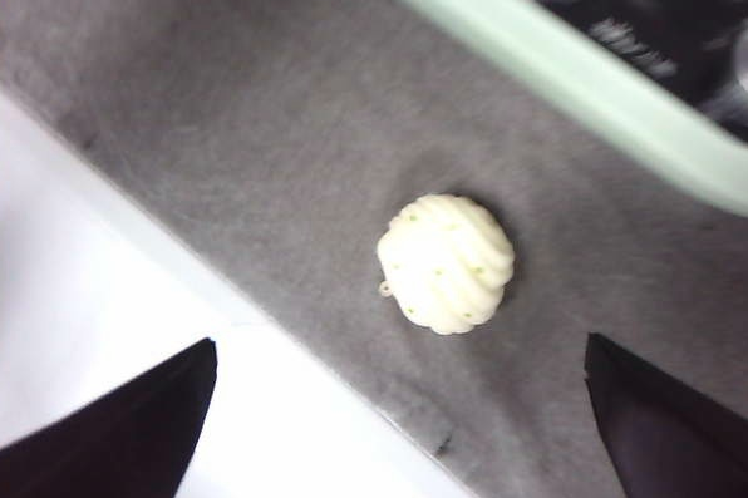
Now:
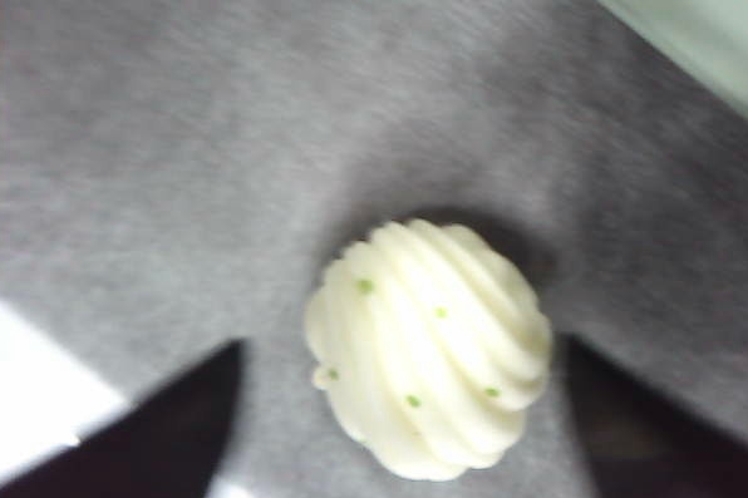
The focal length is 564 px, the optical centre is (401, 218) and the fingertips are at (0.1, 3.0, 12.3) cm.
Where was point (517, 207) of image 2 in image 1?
[495, 193]
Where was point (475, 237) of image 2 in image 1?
[471, 201]
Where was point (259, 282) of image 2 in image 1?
[348, 239]
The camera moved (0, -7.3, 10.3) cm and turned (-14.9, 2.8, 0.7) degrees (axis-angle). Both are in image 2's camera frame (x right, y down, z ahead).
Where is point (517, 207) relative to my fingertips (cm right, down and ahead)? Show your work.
Same point in image 1: (495, 193)
Lens distortion: small
Corrected for the turn = (495, 193) rotated by (14.9, -2.8, -0.7) degrees = (469, 40)
Parallax in y = 40 - 207 = -167 px
Pixels from centre = 40 - 218 = -178 px
Depth = (focal length * move down - pixels from centre * move ahead) / parallax = (564 * (-7.3) - (-178) * 10.3) / (-167) = (-4117.2 - (-1833.4)) / (-167) = -2283.8 / (-167) = 13.7 cm
Right of the camera = (x - centre x) * depth / focal length = (517 - 401) * 13.7 / 564 = 2.8 cm
Down from the camera = (y - centre y) * depth / focal length = (207 - 218) * 13.7 / 564 = -0.3 cm
Offset = (right, down, depth) - fingertips = (2.8, -0.3, 13.7) - (0.1, 3.0, 12.3) = (2.7, -3.3, 1.4) cm
Between the fingers? no
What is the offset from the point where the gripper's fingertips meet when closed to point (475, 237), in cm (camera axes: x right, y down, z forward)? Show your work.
Same point in image 1: (471, 201)
Lens distortion: small
Corrected for the turn = (471, 201) rotated by (14.9, -2.8, -0.7) degrees = (444, 49)
Parallax in y = 49 - 237 = -188 px
Pixels from centre = 49 - 218 = -169 px
Depth = (focal length * move down - pixels from centre * move ahead) / parallax = (564 * (-7.3) - (-169) * 10.3) / (-188) = (-4117.2 - (-1740.7)) / (-188) = -2376.5 / (-188) = 12.6 cm
Right of the camera = (x - centre x) * depth / focal length = (475 - 401) * 12.6 / 564 = 1.7 cm
Down from the camera = (y - centre y) * depth / focal length = (237 - 218) * 12.6 / 564 = 0.4 cm
Offset = (right, down, depth) - fingertips = (1.7, 0.4, 12.6) - (0.1, 3.0, 12.3) = (1.6, -2.6, 0.3) cm
Between the fingers? no
